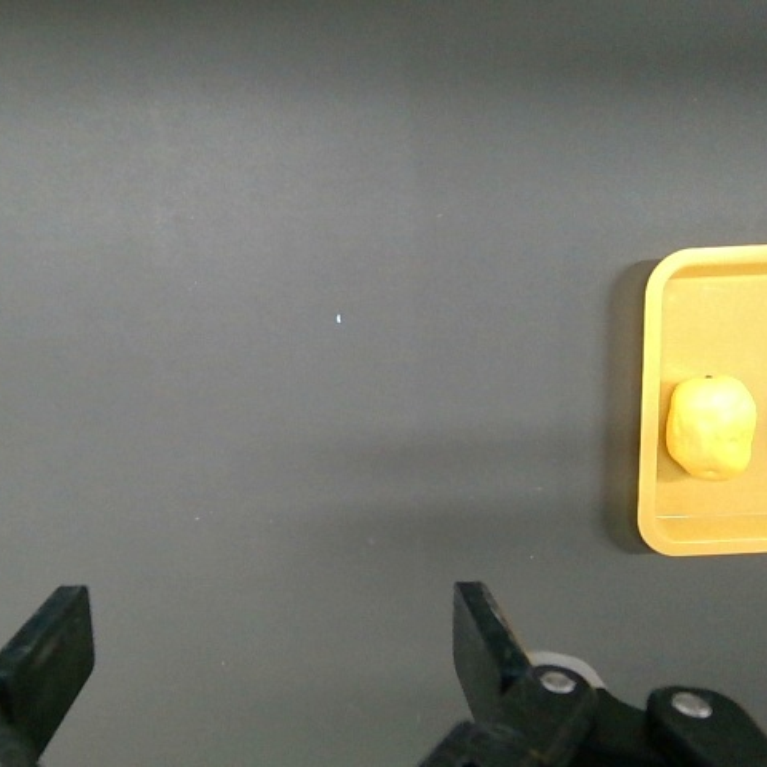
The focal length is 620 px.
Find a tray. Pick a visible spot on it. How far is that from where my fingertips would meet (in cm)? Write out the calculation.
Where the fingertips would meet: pixel (274, 624), depth ≈ 16.4 cm
Tray: pixel (729, 310), depth ≈ 52.5 cm
Ahead = object depth - fingertip depth = 52.5 - 16.4 = 36.1 cm
Right of the fingertips ≈ 36.6 cm
Down from the fingertips ≈ -13.0 cm
Distance = sqrt(ahead^2 + right^2 + down^2) = sqrt(36.1^2 + 36.6^2 + (-13.0)^2) = 53.0 cm
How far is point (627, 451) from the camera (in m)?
0.545
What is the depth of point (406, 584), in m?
0.562
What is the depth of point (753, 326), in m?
0.527
